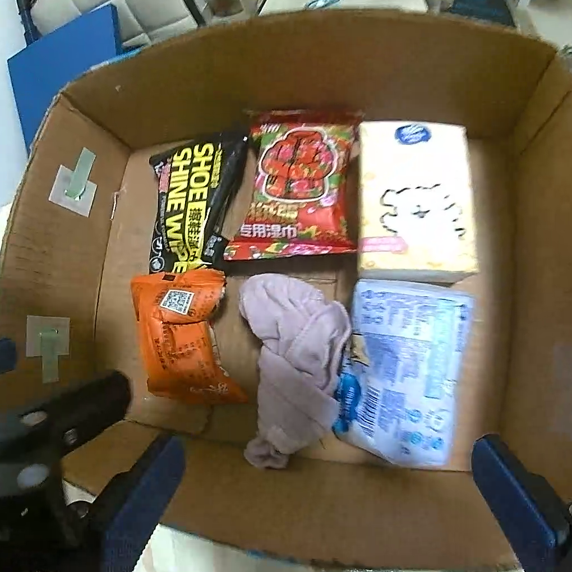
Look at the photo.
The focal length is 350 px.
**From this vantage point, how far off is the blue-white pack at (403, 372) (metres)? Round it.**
Approximately 0.18 metres

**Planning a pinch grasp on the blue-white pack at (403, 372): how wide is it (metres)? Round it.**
Approximately 0.05 metres

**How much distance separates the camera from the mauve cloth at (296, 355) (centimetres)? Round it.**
Approximately 19 centimetres

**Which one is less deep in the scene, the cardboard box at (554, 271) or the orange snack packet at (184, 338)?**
The cardboard box

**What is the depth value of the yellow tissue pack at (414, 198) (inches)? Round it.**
Approximately 7 inches

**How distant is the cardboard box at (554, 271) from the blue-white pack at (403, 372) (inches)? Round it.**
Approximately 4 inches

